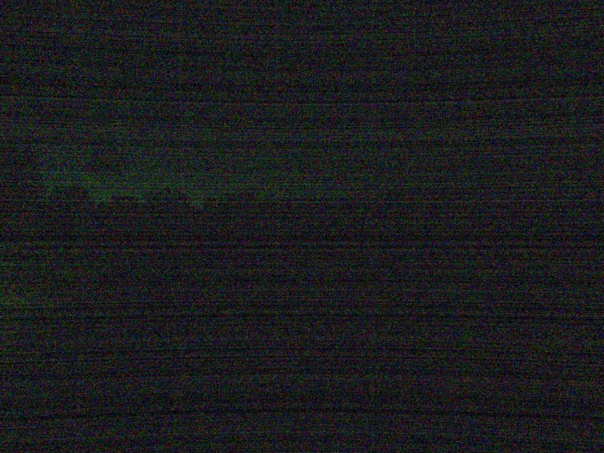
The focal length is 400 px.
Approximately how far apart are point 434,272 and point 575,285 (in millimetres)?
5428

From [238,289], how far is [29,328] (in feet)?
20.7

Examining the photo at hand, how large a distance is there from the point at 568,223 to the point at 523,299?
4239 centimetres

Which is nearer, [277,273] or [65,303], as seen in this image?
[65,303]

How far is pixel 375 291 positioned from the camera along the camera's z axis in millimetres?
12382

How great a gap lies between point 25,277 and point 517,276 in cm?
2061

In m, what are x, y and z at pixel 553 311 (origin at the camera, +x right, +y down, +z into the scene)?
(5.43, 1.76, 8.54)

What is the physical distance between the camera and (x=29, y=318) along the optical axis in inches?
318

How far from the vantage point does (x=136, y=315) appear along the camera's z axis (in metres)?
8.01

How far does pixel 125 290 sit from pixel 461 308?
9.28 meters

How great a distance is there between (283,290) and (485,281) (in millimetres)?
7481

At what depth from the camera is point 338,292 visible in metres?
11.8

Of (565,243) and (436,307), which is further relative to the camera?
(565,243)

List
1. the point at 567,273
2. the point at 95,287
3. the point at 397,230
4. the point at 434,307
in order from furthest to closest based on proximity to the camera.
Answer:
the point at 397,230, the point at 567,273, the point at 95,287, the point at 434,307

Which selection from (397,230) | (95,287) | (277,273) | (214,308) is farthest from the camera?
(397,230)

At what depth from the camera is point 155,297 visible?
1009 cm

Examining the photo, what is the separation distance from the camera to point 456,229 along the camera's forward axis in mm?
52502

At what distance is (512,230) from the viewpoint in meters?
48.5

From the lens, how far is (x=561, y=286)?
497 inches

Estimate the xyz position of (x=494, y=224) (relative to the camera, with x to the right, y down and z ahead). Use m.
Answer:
(24.34, -0.22, 50.43)

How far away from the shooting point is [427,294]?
11365 mm

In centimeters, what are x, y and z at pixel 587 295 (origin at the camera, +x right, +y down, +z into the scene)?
(761, 178, 1056)

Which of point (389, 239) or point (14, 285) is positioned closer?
point (14, 285)
